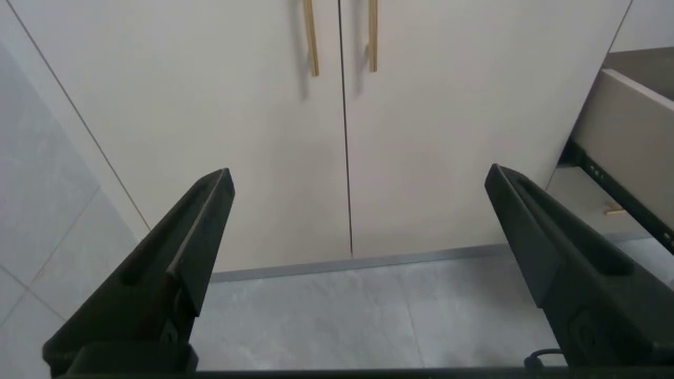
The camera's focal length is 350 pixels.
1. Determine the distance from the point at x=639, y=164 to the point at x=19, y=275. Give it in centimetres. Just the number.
86.0
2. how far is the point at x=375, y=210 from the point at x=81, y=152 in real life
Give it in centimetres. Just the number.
50.5
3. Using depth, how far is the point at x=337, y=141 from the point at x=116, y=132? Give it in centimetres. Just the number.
33.4
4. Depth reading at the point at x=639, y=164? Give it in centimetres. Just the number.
49.4
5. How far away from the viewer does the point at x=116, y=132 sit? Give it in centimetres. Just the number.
50.1
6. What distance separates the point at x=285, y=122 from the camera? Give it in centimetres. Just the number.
52.9
